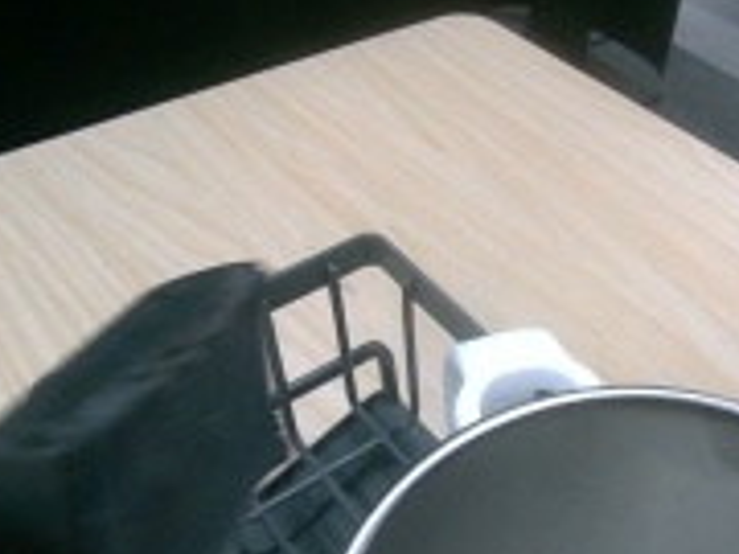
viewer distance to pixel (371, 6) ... 115.8 centimetres
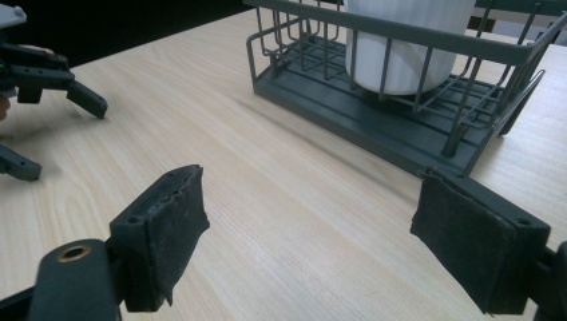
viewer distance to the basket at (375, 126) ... 24.1 centimetres
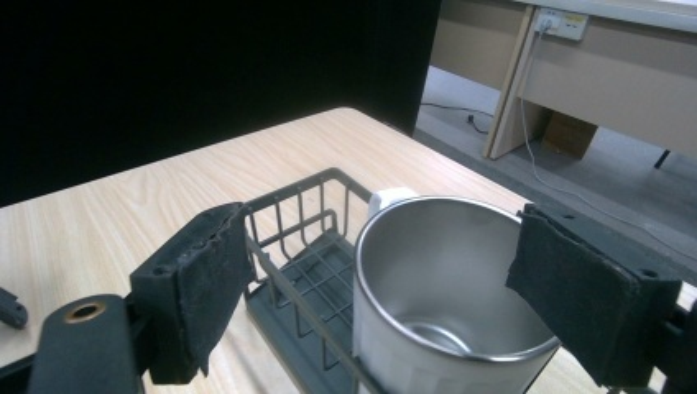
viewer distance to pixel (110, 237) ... 35.4 centimetres
